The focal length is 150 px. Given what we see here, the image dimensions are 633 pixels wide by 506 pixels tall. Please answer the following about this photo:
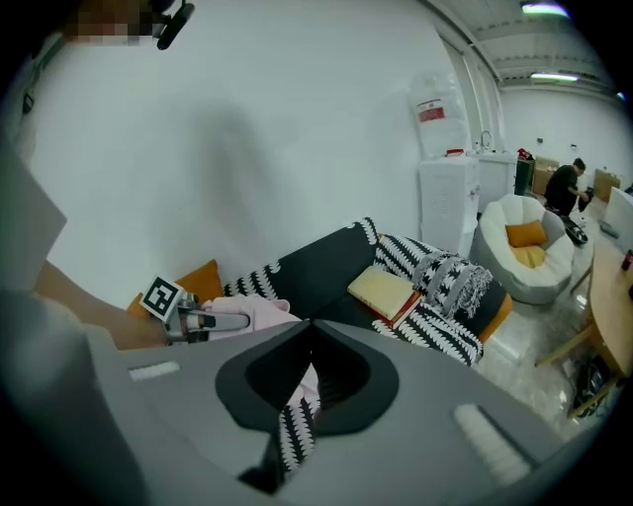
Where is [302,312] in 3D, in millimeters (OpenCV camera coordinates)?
(-52, 289, 671)

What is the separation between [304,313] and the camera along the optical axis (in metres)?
0.68

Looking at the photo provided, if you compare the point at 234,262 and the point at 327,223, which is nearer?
the point at 234,262

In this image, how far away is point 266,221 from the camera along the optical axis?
59.1cm

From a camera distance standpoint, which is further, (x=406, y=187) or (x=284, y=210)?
(x=406, y=187)

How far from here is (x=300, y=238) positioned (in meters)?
0.67

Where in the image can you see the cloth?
(252,315)

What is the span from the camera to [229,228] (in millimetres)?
548

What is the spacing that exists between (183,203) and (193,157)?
17.4 cm

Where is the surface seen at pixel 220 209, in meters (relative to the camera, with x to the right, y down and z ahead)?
(-0.359, -0.164, 0.509)

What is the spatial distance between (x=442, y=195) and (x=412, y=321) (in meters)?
0.70

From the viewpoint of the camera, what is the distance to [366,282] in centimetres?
62.0

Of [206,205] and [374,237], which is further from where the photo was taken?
[374,237]

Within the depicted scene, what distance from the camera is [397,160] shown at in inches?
27.10

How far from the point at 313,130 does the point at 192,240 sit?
2.180 ft

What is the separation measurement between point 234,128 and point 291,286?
0.67m

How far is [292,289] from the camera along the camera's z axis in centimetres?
64.1

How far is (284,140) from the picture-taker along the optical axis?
497 millimetres
